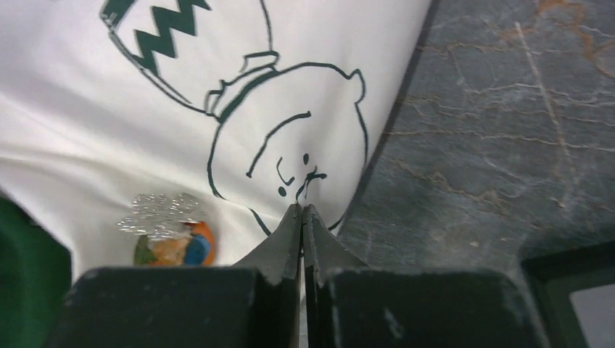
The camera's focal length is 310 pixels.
Where does the green fabric at 35,259 sit, left or right, with respect to the gripper?
Left
camera to the green fabric at 35,259 distance pls
In mm, please. Roughly is fine.
Approx. 166 mm
What is the depth value of the brooch at 175,243? In mm, please. Roughly is fine.
Approx. 161 mm
